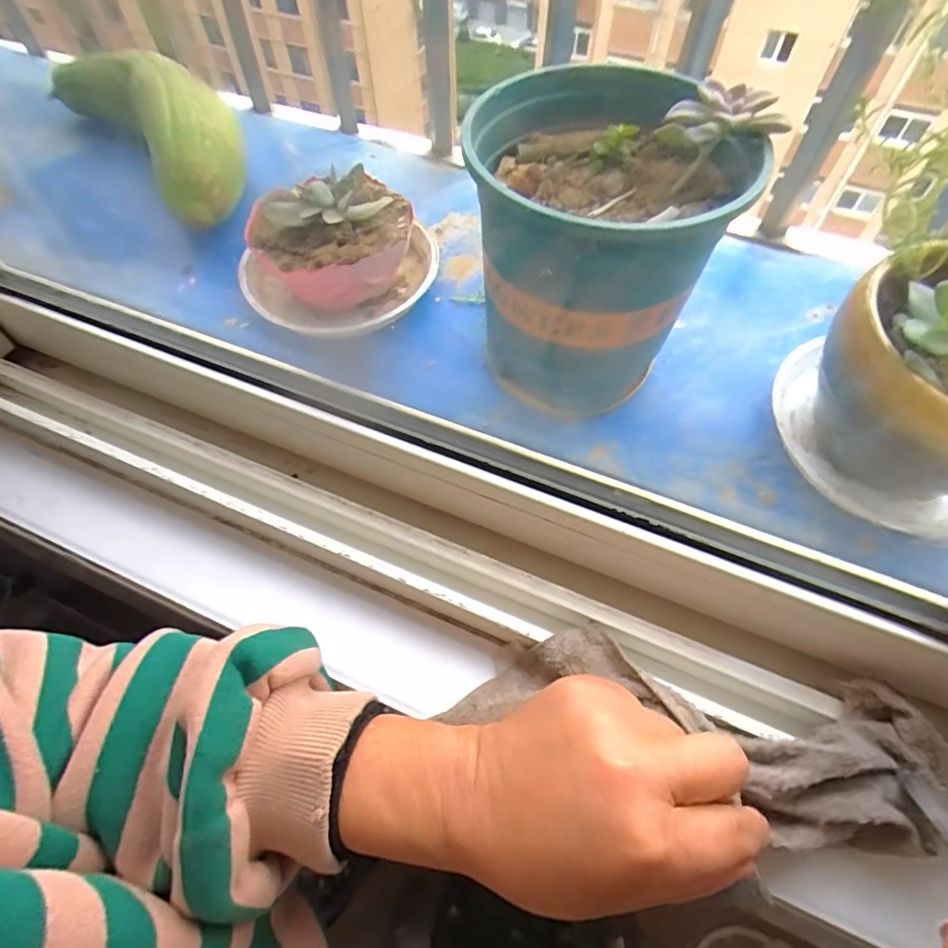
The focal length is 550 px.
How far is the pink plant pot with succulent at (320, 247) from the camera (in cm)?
44.2
